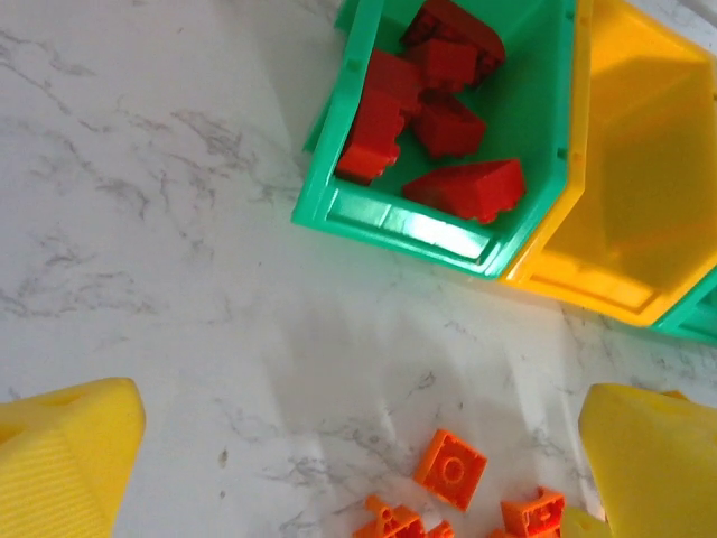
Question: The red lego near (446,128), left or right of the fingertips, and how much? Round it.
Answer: About 5 cm to the right.

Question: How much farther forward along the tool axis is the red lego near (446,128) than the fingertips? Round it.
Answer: 19 cm ahead.

